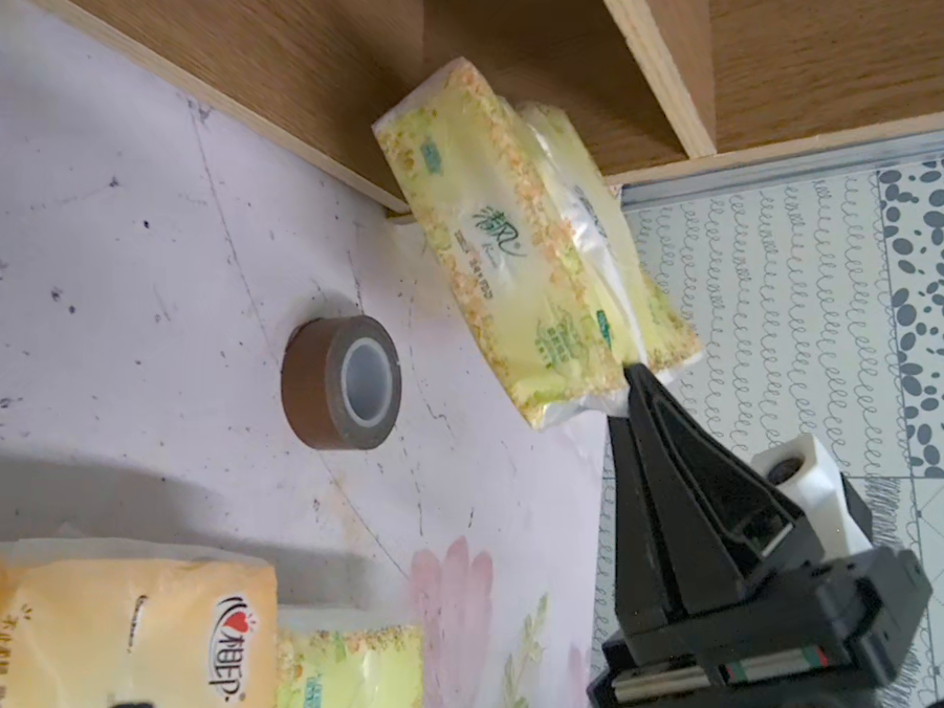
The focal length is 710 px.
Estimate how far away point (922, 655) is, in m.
0.570
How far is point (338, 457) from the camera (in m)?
0.338
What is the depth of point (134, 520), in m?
0.241
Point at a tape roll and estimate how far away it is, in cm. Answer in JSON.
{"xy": [341, 364], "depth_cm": 30.3}
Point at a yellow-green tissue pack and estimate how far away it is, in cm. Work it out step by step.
Location: (564, 308)
Edge pixels: (431, 76), (623, 401)
Span in pixels = √((623 − 431)² + (401 − 76)²) = 377 px
Physical span ≈ 12.8 cm
Depth = focal length × physical span / span in pixels = 710 × 12.8 / 377 = 24.1 cm
